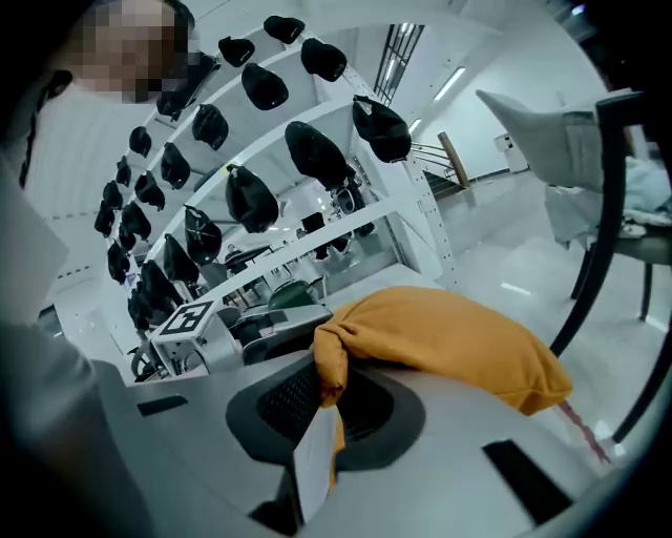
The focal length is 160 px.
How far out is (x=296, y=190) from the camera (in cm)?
100.9

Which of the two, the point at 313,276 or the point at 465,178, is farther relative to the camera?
the point at 465,178

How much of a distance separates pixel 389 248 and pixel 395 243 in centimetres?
6.6

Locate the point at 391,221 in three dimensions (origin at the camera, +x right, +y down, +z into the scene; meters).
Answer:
(0.400, -0.349, 0.999)

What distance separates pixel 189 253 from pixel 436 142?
4769mm

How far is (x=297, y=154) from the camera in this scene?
1.276 feet

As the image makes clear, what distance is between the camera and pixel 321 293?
3.905ft

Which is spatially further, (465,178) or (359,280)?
(465,178)

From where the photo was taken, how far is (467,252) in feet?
3.355

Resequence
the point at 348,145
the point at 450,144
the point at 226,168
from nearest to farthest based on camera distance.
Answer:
the point at 226,168, the point at 348,145, the point at 450,144

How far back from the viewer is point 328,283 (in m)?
1.204

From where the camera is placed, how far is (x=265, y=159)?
0.521m

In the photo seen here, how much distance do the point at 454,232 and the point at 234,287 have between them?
148.6cm

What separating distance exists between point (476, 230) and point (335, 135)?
129.4 cm

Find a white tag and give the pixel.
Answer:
(313,457)

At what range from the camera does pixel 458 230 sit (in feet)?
3.407

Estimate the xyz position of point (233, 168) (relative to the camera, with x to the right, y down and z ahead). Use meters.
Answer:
(-0.348, -0.370, 0.447)

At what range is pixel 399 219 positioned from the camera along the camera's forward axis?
35.77 inches
